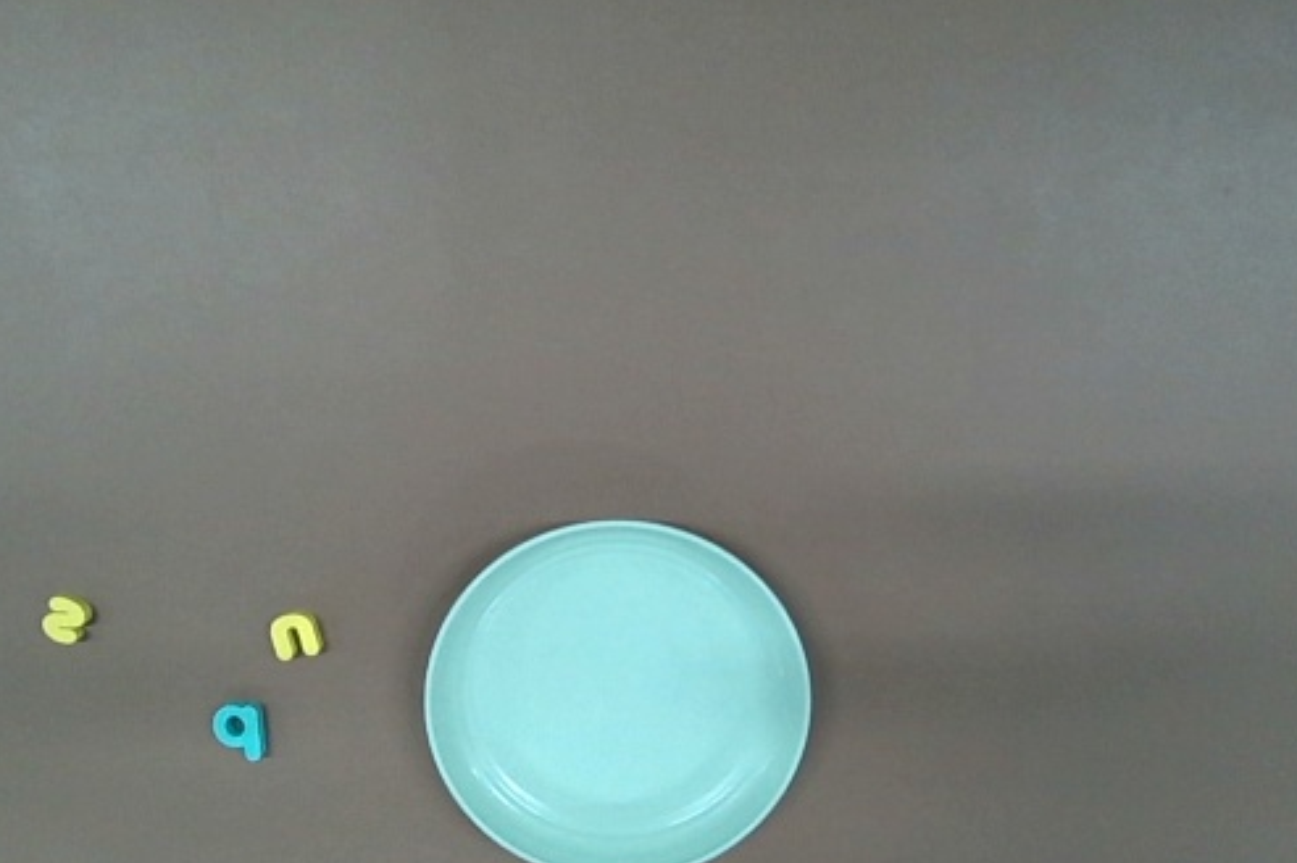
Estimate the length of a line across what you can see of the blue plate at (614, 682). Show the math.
Actual size ≈ 19.7 cm
Opposite edges: (427, 701), (808, 701)
Apparent size = 808 - 427 = 381 px
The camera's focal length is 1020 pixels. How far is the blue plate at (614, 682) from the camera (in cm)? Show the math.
Depth = focal length × actual size / apparent size = 1020 × 19.7 / 381 = 52.7 cm
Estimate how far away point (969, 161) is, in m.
0.48
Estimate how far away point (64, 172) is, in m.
0.48
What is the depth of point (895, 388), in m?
0.51
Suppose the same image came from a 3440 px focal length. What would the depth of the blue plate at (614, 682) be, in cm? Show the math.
Depth = focal length × actual size / apparent size = 3440 × 19.7 / 381 = 177.9 cm
